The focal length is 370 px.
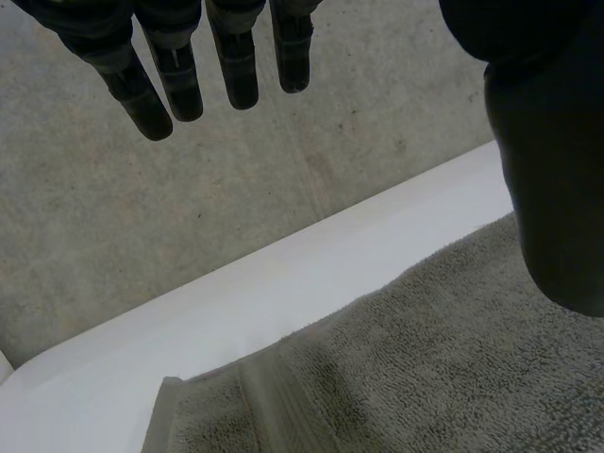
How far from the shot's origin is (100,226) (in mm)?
598

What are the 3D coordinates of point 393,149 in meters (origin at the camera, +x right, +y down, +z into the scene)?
(0.182, -0.162, 0.750)

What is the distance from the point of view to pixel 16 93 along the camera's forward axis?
540 mm

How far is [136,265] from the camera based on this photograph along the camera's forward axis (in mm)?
622

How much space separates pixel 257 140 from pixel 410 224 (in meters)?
0.313

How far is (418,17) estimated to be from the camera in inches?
28.75

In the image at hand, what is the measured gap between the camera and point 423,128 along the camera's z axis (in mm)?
766

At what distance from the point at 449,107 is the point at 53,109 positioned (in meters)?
0.729

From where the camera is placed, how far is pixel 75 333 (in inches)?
23.74

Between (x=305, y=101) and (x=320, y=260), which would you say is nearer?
(x=320, y=260)

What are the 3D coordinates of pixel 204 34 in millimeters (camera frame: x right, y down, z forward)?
(-163, -324, 609)

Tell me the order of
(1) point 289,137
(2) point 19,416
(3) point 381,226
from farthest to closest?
(1) point 289,137 > (3) point 381,226 > (2) point 19,416

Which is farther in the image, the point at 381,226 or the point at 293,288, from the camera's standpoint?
the point at 381,226

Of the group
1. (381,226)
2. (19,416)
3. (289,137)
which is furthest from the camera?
(289,137)

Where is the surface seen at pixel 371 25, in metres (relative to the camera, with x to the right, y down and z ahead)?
(0.130, -0.391, 0.702)

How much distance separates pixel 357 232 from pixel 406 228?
0.088 meters

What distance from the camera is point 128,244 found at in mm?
614

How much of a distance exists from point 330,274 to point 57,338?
47.2 cm

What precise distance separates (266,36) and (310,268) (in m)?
0.423

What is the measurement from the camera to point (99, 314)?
612 millimetres

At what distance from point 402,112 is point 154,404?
0.665 m

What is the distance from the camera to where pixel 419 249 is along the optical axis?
0.421 meters

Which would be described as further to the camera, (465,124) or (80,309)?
(465,124)
